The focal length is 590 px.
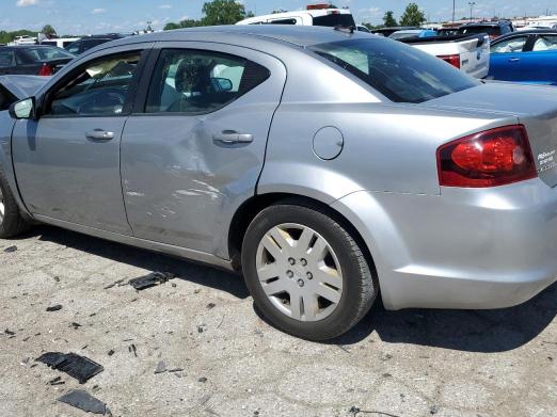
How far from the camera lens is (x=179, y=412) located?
2.65 meters

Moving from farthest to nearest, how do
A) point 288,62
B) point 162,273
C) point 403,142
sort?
point 162,273, point 288,62, point 403,142

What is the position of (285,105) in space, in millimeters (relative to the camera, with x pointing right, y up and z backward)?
(35, 531, -3027)

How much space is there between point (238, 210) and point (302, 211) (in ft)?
1.41

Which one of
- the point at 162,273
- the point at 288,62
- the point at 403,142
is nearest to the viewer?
the point at 403,142

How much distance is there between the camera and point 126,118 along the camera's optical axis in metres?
3.68

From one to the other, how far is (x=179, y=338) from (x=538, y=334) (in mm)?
1918

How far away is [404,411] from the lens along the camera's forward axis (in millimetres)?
2573

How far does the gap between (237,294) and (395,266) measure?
1335 mm

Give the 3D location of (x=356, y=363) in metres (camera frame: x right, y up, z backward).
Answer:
(0.39, -0.77, -2.96)

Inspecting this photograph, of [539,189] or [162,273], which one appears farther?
[162,273]

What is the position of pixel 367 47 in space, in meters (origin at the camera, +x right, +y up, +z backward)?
(0.53, 0.96, -3.51)

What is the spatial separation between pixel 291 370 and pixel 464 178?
4.07 ft

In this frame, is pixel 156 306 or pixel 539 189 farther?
pixel 156 306

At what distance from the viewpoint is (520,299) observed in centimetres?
268

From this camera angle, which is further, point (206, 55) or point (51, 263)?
point (51, 263)

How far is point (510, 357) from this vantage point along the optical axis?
2954mm

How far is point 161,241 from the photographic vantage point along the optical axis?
3657 millimetres

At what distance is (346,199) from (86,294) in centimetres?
202

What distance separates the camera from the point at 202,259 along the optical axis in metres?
3.51

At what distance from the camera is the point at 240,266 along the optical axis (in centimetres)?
346

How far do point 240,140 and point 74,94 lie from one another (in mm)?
1692

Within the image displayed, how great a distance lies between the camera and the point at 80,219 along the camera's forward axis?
4.12 meters
